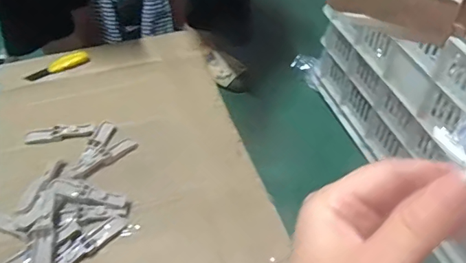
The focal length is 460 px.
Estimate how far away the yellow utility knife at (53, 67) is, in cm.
75.9
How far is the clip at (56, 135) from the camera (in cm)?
65.2
